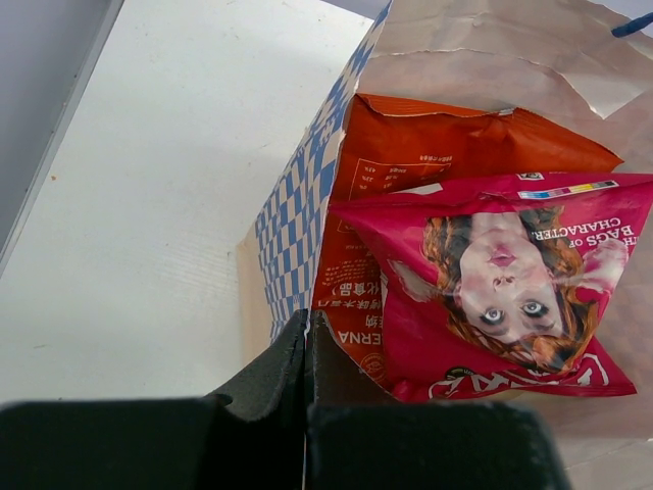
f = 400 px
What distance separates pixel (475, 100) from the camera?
22.6cm, roughly.

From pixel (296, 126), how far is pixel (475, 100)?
Just about 22.1cm.

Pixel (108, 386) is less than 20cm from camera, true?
No.

